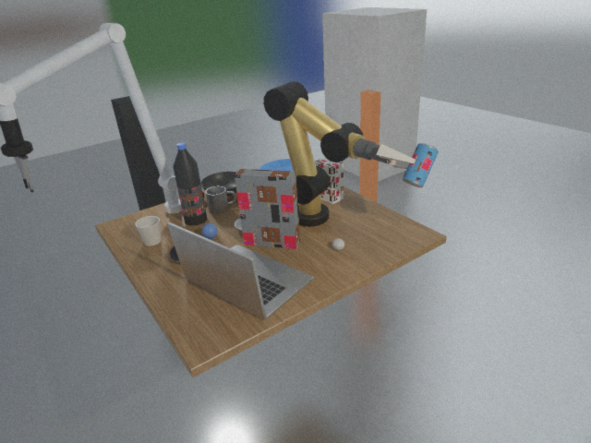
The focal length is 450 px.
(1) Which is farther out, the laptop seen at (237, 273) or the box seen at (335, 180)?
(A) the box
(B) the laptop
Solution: (A)
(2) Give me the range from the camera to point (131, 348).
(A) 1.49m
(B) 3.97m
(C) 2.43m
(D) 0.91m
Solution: (C)
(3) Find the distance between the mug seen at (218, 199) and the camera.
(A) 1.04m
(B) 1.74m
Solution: (B)
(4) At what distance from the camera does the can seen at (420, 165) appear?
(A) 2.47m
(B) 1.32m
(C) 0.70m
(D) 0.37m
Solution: (B)
